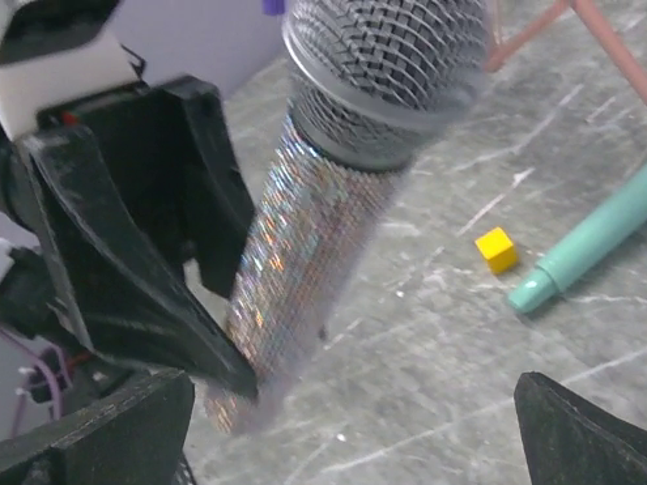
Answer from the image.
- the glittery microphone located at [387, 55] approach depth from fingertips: 48 millimetres
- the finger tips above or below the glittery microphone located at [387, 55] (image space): below
